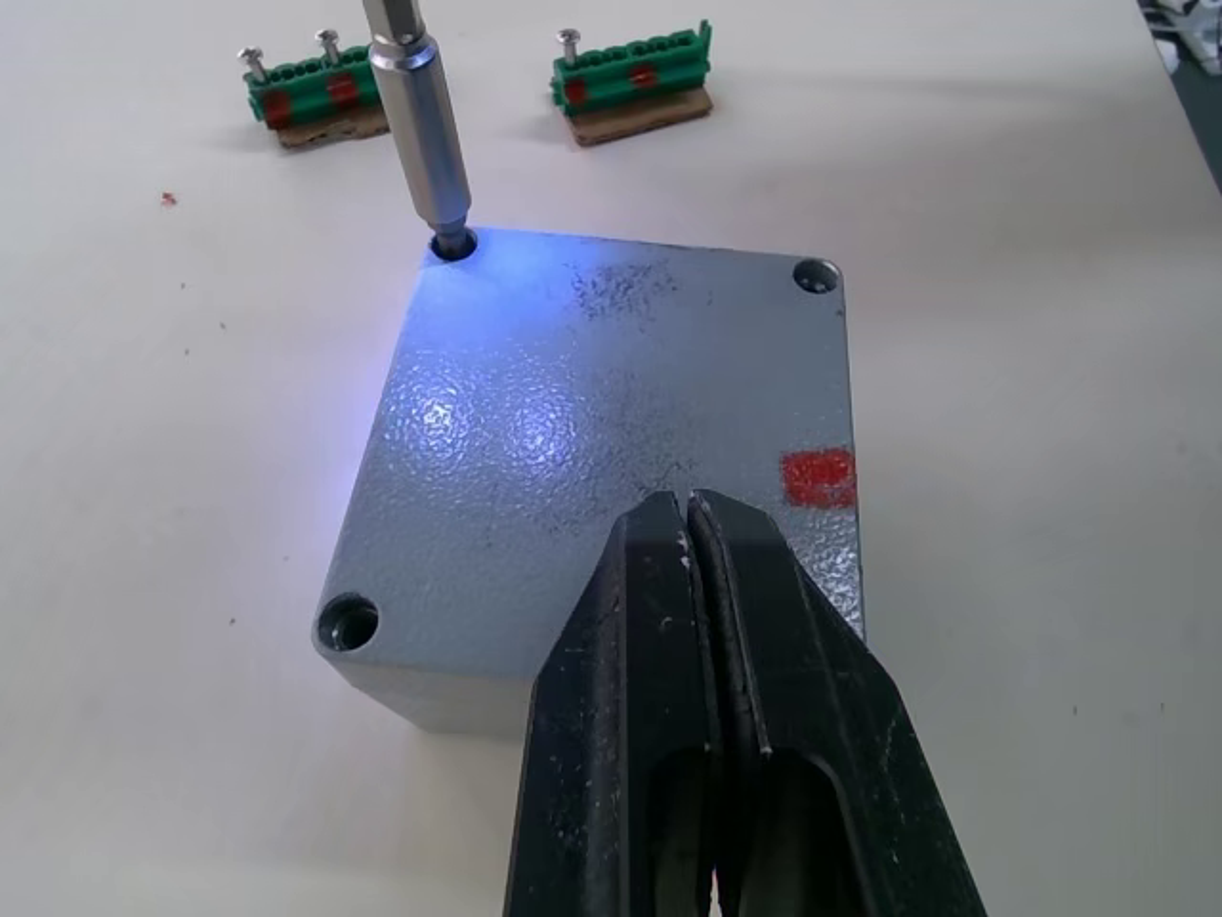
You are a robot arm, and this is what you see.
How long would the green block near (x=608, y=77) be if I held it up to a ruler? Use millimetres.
44 millimetres.
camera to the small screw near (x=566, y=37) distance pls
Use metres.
0.199 metres.
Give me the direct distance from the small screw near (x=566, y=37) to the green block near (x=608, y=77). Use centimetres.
1.5 centimetres.
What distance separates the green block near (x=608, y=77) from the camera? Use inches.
8.1 inches.
